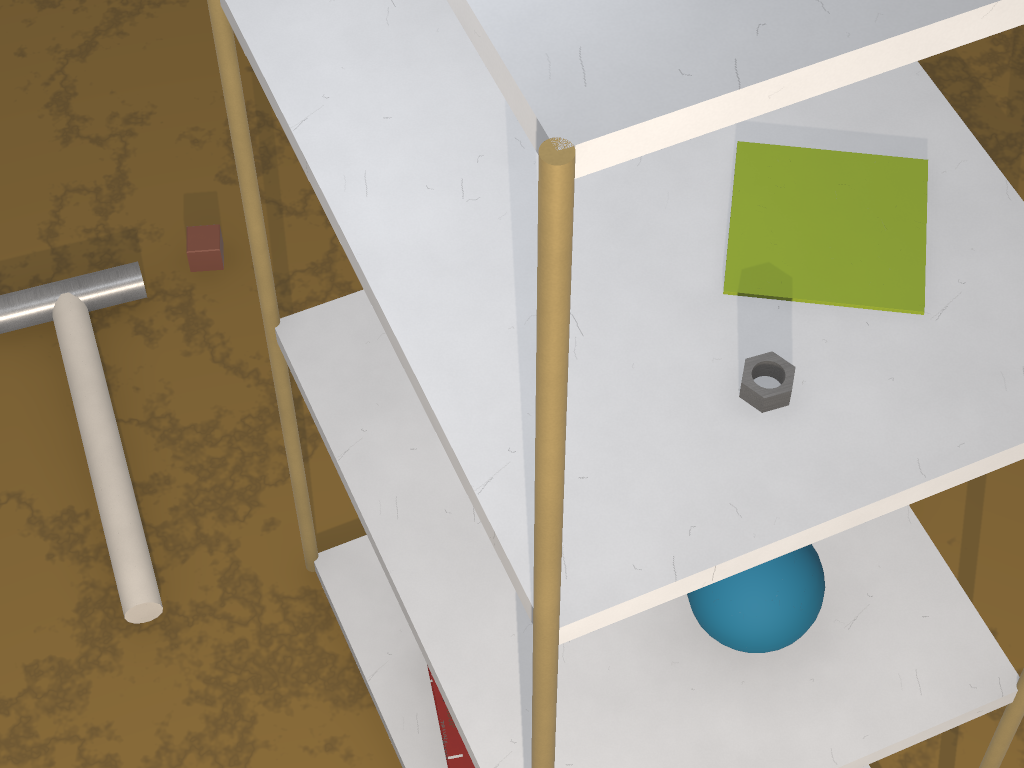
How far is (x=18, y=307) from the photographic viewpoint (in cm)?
143.8

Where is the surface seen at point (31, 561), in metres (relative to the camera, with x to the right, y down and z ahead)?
(-0.317, 0.117, 1.351)

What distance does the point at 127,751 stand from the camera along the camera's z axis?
127.4 cm

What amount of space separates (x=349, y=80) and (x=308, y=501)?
1.490 ft

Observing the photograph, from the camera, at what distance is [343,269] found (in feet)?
4.88

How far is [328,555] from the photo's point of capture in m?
1.34

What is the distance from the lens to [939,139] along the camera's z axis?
0.86m

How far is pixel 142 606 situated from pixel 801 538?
25.83 inches

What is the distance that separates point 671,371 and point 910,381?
0.301ft

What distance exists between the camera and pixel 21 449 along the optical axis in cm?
140.0

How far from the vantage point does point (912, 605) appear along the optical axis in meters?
1.02

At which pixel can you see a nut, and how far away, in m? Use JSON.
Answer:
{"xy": [770, 369], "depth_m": 0.784}

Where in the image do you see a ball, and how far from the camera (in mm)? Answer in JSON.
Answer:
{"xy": [763, 603], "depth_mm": 960}

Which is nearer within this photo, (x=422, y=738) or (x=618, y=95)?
(x=618, y=95)

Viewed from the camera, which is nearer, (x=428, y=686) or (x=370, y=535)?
(x=370, y=535)

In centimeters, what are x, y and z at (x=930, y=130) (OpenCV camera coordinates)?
(17.5, -10.6, 85.8)

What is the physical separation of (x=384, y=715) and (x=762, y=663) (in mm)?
342

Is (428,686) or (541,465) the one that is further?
(428,686)

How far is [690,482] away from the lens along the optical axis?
76.1cm
